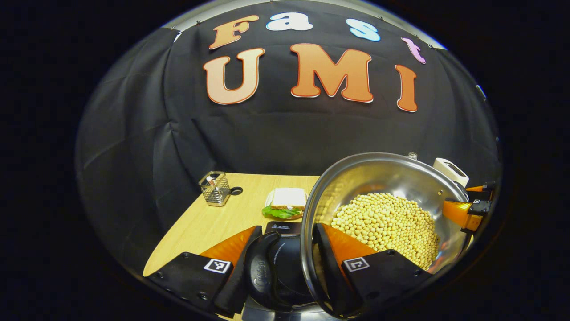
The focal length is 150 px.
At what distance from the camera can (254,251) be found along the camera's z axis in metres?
0.084

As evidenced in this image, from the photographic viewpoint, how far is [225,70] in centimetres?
48.2

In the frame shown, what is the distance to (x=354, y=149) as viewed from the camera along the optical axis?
610 millimetres

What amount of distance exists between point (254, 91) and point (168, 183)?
2.154 ft

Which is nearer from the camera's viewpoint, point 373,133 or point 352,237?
point 352,237

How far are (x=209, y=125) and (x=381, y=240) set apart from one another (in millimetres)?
785

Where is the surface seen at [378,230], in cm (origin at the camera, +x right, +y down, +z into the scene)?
(12.3, 10.1, 13.2)

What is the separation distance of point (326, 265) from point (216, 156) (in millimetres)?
782

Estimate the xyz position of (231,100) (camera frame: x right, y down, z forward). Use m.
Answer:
(-0.231, -0.308, 0.549)

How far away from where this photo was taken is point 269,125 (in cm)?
60.8

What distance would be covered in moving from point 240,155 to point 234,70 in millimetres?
479

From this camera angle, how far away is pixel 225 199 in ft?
1.506

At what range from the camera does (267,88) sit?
52.0 centimetres

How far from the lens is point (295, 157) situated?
26.37 inches

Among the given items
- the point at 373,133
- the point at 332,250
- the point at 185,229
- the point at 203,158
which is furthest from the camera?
the point at 203,158

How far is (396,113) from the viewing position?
0.465m

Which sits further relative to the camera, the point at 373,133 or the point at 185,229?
the point at 373,133
